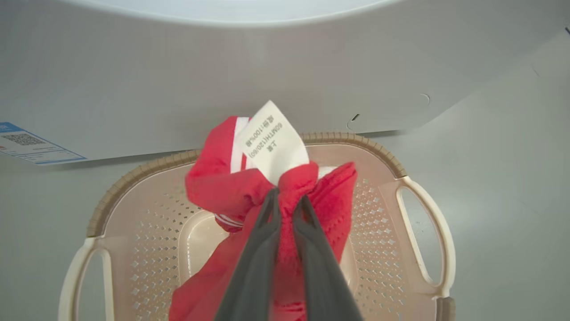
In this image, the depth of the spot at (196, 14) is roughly 0.131 meters.
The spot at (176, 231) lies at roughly 0.244 meters from the camera.
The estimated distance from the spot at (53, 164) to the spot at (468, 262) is 0.619 meters.
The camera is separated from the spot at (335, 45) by 0.180 meters.
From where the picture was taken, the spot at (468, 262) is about 0.339 meters away.
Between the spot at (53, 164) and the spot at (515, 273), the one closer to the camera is the spot at (53, 164).
